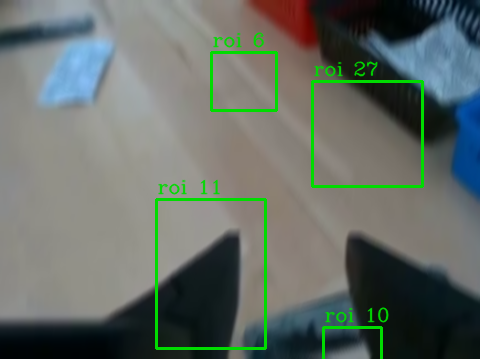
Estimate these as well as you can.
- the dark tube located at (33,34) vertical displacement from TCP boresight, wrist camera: 0.078 m up
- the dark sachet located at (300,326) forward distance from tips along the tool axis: 0.070 m
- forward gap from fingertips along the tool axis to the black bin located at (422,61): 0.231 m
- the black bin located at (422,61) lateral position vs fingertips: 0.126 m right
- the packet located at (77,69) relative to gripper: 0.193 m left / 0.043 m up / 0.274 m forward
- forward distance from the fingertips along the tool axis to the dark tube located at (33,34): 0.333 m
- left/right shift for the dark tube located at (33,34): 0.265 m left
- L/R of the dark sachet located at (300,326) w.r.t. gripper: right
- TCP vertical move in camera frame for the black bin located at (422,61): up
